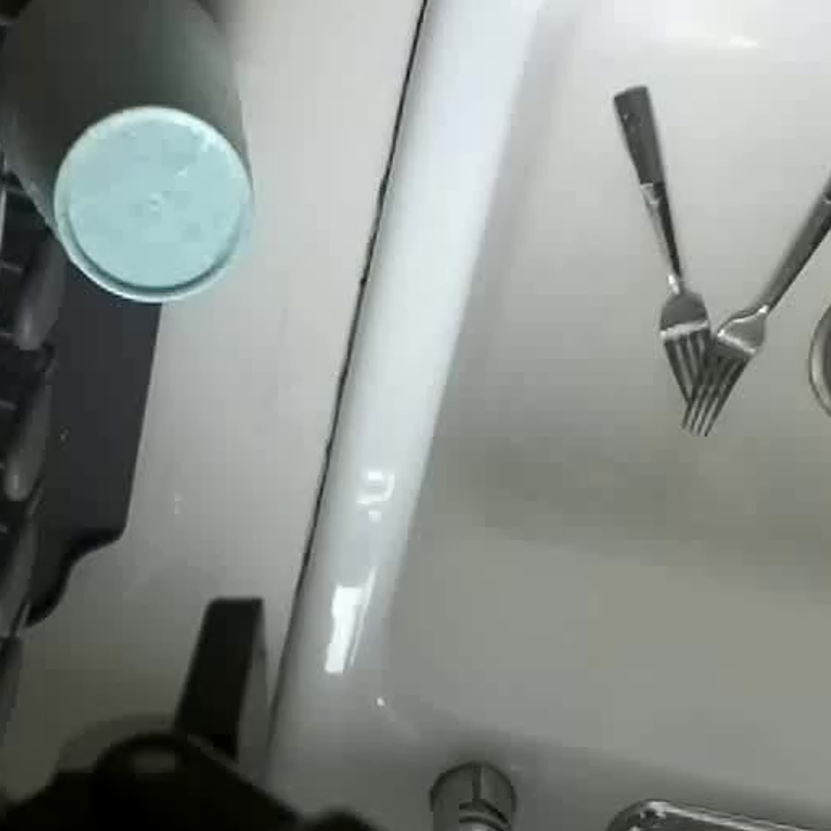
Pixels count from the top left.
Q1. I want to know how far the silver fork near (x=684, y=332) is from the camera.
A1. About 28 inches.

